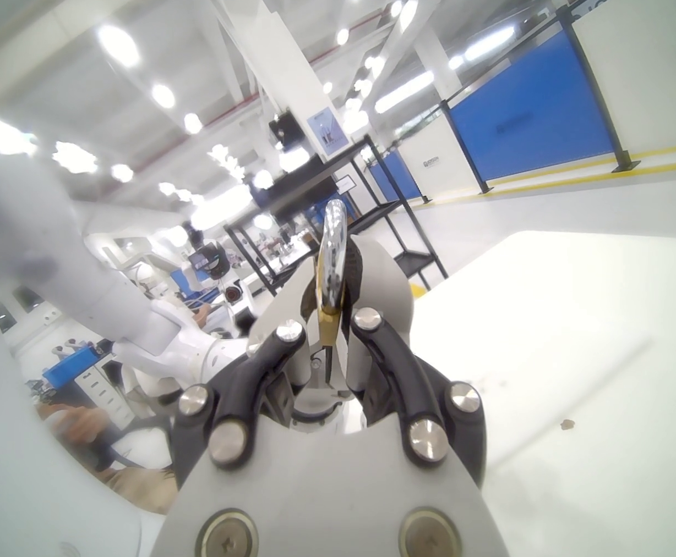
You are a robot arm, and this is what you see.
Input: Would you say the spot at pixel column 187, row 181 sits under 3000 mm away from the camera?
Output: no
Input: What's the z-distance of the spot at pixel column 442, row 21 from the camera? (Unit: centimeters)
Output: Depth: 520.0 cm.
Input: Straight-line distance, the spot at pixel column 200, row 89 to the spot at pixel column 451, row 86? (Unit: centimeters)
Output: Around 532.0 cm.
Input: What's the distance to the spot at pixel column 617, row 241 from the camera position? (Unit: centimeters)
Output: The depth is 42.2 cm.
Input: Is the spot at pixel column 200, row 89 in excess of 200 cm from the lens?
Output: yes
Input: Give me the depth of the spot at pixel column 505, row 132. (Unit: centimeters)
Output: That's 219.9 cm.
